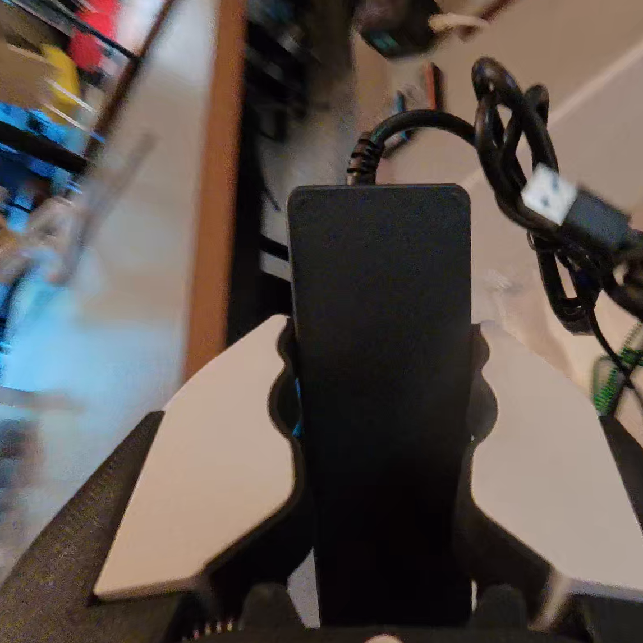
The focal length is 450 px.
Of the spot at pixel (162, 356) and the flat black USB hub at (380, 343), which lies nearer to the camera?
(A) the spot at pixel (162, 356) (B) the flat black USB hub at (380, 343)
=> B
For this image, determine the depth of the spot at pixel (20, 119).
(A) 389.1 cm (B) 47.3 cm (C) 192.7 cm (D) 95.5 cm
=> A
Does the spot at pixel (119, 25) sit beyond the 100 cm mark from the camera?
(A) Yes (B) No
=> A
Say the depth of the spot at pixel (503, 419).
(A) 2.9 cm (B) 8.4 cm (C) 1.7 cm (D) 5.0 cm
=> B
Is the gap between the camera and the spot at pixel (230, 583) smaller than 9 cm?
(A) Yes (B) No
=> A
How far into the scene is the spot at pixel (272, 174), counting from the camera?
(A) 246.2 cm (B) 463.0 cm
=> A
